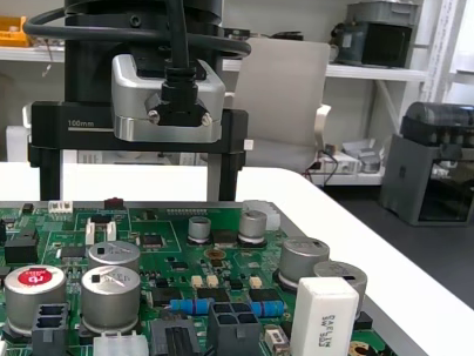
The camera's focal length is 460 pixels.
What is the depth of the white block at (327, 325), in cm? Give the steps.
Actual size ≈ 1.7 cm
Edges: (293, 321), (352, 329)
Size in the image = √((352 - 293)² + (329 - 321)²) = 60 px
Distance from the camera = focal length · actual size / size in the image = 460 · 1.7 / 60 = 13.0 cm
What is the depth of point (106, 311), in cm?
14.3
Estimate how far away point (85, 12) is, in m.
0.229
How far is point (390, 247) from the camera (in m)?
0.603
